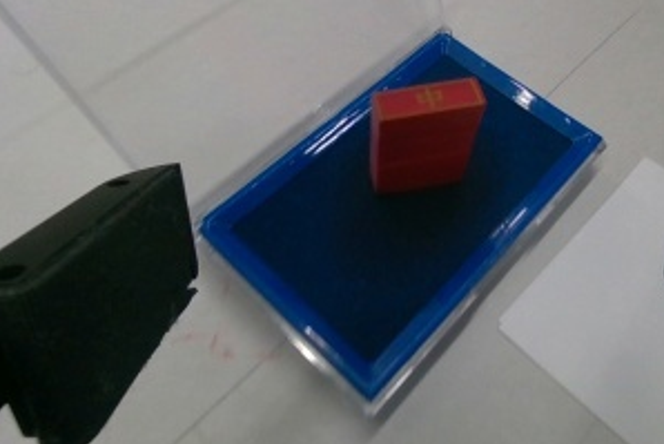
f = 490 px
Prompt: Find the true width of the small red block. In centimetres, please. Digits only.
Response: 3.6

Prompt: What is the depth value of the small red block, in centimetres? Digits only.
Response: 15.3

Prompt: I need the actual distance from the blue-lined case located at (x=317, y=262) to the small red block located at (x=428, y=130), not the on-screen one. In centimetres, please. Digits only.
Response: 5.6

